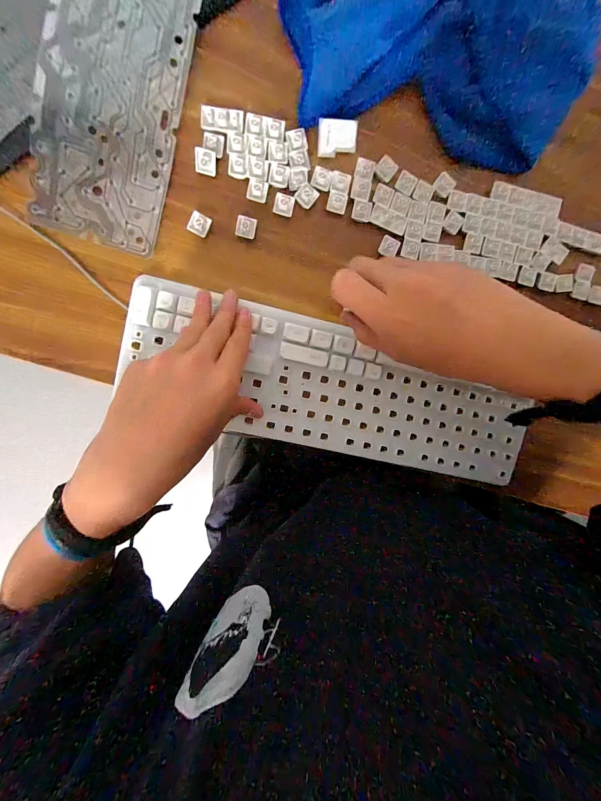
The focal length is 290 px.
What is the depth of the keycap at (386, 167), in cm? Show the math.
Endpoints: (394, 160), (377, 178)
Real size ≈ 2.3 cm
Apparent size = sqrt((394 - 377)^2 + (178 - 160)^2) = 25 px
Depth = focal length * real size / apparent size = 290 * 2.3 / 25 = 26.7 cm
